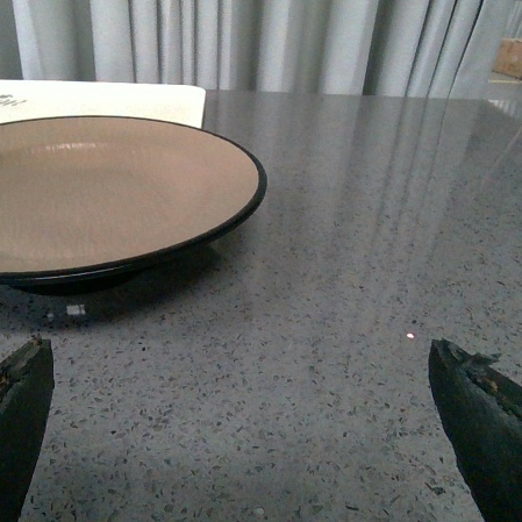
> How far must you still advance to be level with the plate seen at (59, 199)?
19.8 cm
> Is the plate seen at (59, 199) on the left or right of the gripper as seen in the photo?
Left
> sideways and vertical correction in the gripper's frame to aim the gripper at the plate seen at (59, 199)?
Left 9.5 cm and down 5.2 cm
